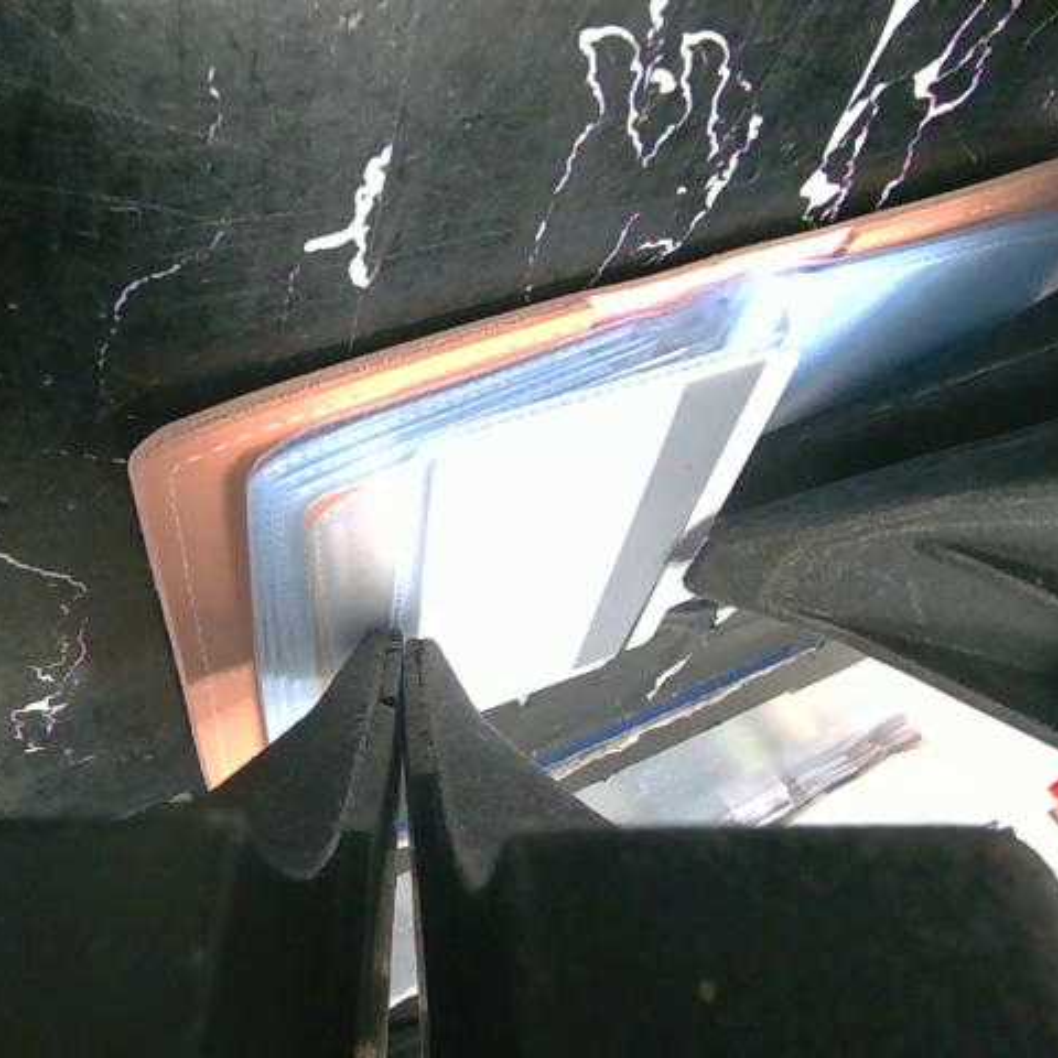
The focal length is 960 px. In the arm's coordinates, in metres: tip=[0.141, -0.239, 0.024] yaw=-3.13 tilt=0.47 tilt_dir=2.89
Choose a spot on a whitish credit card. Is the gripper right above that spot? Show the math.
Whitish credit card: pixel (530, 554)
Where the gripper would land: (362, 589)
Error right in the image ≈ 0.023 m
Error up in the image ≈ 0.012 m
Image right, in the arm's axes = (cos(yaw), sin(yaw)) = (cos(-3.13), sin(-3.13)) = (-1.000, -0.012)
Image up, in the arm's axes = (-sin(yaw), cos(yaw)) = (0.012, -1.000)
Move = error right × image right + error up × image up = 0.023 × (-1.000, -0.012) + 0.012 × (0.012, -1.000) = (-0.023, -0.012) m
Target = tip + move = (0.141, -0.239) + (-0.023, -0.012) = (0.118, -0.251) m
Length of the move = √((-0.023)² + (-0.012)²) = 0.026 m
Lined up (within 0.02 m)? 0.026 ≥ 0.02, so no
